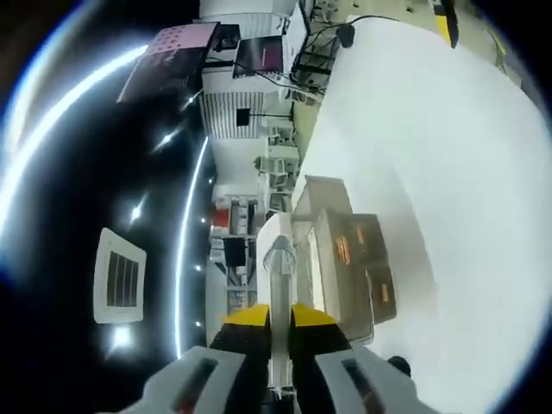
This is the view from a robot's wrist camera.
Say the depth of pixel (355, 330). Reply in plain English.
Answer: From the viewpoint of this photo, pixel (355, 330) is 16.1 cm away.
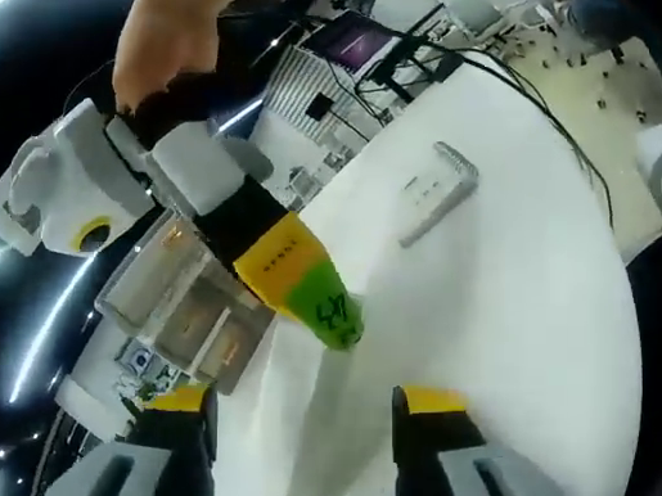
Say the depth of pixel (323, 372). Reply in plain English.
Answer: From the viewpoint of this photo, pixel (323, 372) is 20.0 cm away.
